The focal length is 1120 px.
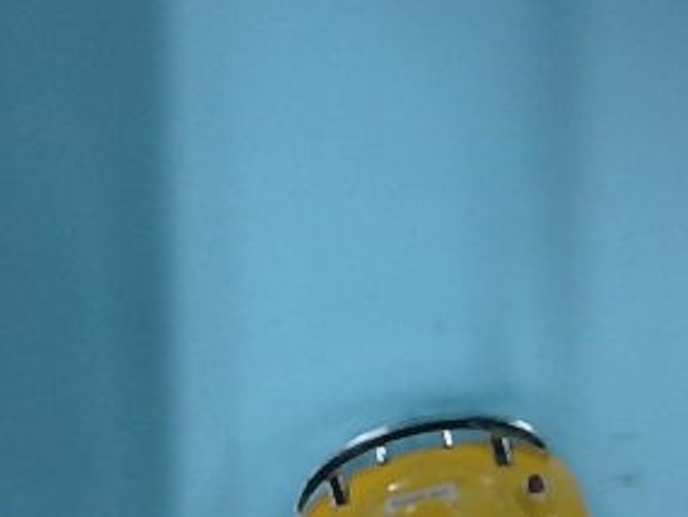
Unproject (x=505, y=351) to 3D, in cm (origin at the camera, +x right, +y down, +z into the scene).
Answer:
(2.6, 1.5, 18.0)

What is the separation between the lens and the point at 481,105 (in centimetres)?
17.7

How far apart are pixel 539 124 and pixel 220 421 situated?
0.070 meters

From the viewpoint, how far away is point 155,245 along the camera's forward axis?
184mm

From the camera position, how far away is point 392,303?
18.1cm

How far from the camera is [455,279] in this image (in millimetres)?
180

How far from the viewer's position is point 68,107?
18.3cm

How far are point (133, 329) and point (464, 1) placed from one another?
0.074 meters

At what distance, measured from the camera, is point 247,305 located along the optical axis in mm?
183

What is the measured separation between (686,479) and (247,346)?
7.6 cm

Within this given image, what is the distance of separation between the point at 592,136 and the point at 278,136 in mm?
49

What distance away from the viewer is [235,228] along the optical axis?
0.182m

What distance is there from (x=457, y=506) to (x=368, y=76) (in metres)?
0.068

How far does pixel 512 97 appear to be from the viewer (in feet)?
0.579

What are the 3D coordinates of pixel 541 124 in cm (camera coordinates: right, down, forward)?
(3.1, -2.1, 17.7)

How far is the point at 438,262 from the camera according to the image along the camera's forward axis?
18.0 cm

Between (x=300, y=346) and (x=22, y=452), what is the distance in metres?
0.050

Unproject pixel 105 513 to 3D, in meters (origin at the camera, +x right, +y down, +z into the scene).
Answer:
(-0.040, 0.043, 0.189)
